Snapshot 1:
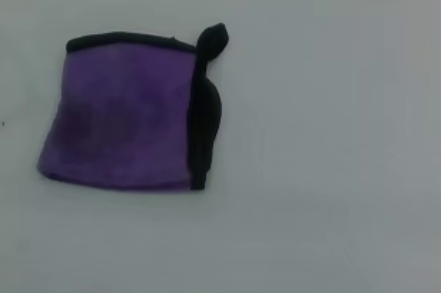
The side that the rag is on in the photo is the left.
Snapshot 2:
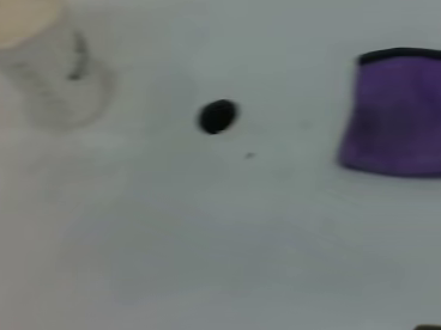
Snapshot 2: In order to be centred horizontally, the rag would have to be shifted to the left.
